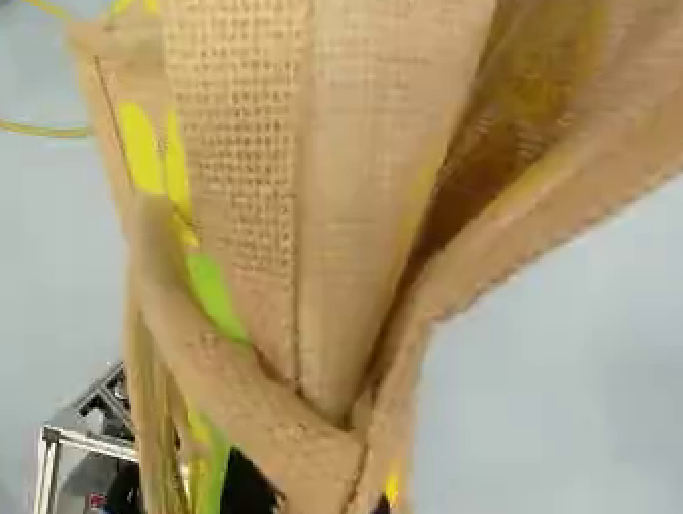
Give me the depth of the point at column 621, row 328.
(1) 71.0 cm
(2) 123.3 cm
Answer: 2
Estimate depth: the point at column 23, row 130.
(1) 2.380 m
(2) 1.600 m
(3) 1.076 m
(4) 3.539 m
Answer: 3
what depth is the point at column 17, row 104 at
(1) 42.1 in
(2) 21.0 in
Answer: 1
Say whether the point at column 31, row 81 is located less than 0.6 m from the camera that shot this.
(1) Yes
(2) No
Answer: 2
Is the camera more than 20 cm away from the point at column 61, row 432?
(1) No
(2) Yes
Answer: 2
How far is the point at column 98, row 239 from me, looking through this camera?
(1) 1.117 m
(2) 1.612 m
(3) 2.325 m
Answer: 1
